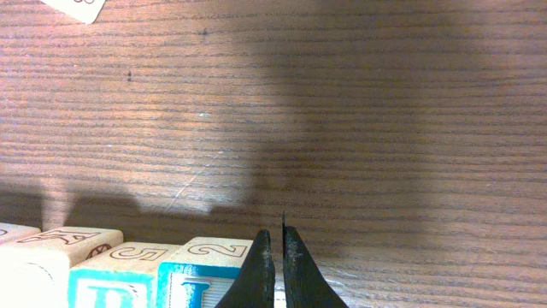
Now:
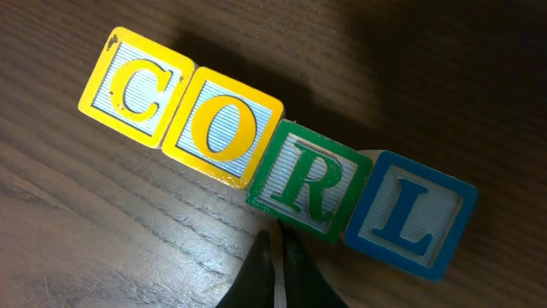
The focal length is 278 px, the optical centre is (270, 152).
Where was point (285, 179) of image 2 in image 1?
out of view
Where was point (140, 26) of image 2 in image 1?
out of view
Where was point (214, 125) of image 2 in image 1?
out of view
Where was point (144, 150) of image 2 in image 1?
out of view
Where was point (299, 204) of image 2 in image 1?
out of view
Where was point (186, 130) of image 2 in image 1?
out of view
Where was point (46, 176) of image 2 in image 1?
out of view
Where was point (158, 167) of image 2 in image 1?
out of view
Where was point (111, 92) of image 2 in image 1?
out of view
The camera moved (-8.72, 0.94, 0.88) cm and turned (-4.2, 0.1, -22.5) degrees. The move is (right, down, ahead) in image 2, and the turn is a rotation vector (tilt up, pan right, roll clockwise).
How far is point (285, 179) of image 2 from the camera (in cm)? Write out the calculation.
In image 1: out of view, so can't triangulate
Estimated depth ≈ 8.1 cm
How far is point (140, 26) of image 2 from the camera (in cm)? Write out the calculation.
In image 1: out of view, so can't triangulate
Estimated depth ≈ 11.3 cm
